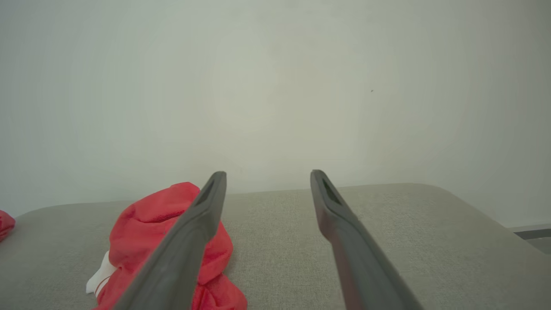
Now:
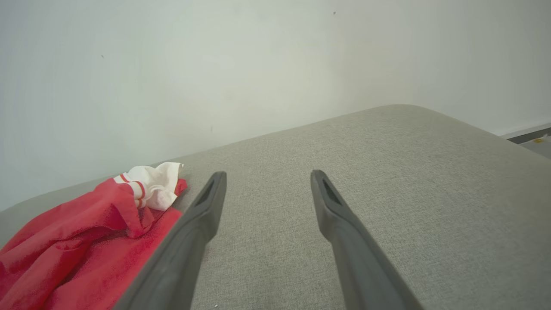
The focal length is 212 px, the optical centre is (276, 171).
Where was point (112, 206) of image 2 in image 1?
hidden
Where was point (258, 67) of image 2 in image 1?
[294, 126]
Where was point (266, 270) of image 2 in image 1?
out of view
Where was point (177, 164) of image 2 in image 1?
hidden
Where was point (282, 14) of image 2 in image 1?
[325, 86]
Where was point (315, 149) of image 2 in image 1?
hidden
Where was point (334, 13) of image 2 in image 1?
[372, 92]
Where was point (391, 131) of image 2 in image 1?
[420, 218]
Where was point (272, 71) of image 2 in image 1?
[307, 131]
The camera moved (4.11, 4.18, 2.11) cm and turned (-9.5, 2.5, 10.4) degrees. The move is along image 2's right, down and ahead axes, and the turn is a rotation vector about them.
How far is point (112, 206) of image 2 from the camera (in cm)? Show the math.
In image 1: hidden, so can't triangulate
Estimated depth ≈ 19.7 cm
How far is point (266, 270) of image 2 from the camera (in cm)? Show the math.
In image 1: out of view, so can't triangulate
Estimated depth ≈ 19.2 cm
